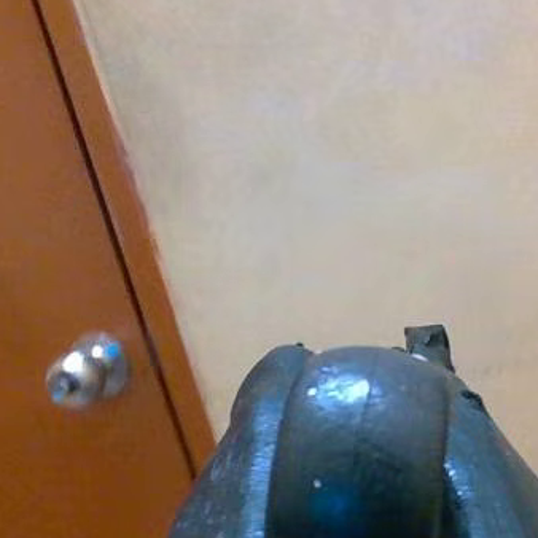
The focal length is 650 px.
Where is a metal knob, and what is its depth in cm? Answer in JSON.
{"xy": [89, 370], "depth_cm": 58.4}
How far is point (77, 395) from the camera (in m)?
0.597
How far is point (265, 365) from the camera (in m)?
0.085
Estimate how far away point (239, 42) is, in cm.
49.0
